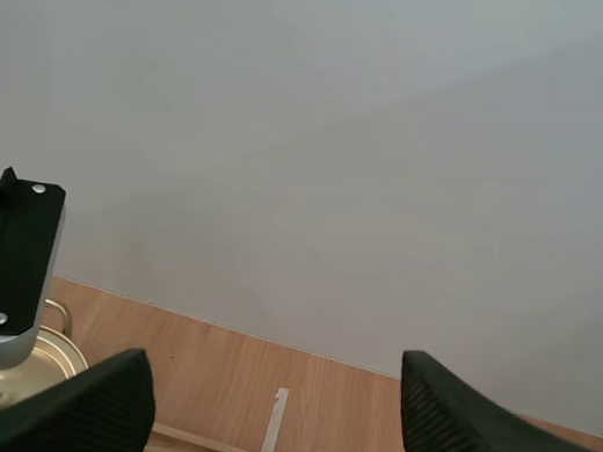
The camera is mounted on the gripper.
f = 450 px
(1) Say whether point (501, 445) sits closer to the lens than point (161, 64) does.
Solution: yep
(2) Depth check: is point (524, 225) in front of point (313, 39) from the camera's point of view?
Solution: nope
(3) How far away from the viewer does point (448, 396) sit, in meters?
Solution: 0.083
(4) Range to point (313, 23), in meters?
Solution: 0.331
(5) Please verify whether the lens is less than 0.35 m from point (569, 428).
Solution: nope
